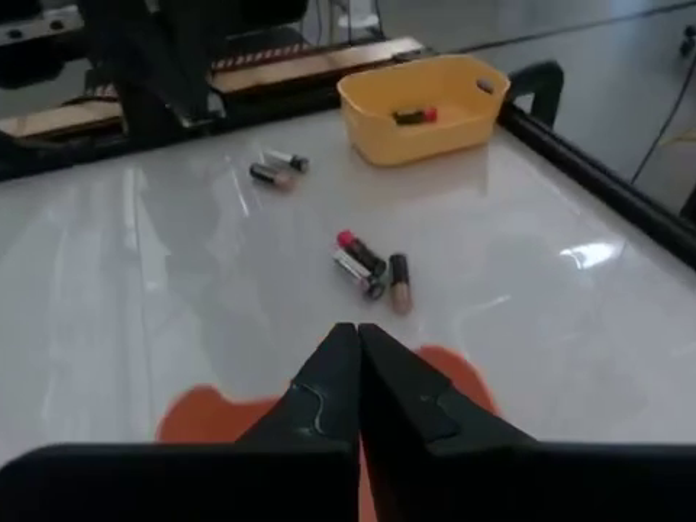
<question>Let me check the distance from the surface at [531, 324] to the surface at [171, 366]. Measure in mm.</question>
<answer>246 mm</answer>
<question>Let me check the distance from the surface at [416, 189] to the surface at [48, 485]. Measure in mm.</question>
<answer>434 mm</answer>
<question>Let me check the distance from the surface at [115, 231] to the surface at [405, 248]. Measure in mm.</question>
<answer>265 mm</answer>
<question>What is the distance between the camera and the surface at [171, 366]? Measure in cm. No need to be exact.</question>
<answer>31 cm</answer>
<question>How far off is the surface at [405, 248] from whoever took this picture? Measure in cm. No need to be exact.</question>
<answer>39 cm</answer>
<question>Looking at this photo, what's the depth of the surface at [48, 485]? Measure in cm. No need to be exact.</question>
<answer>3 cm</answer>
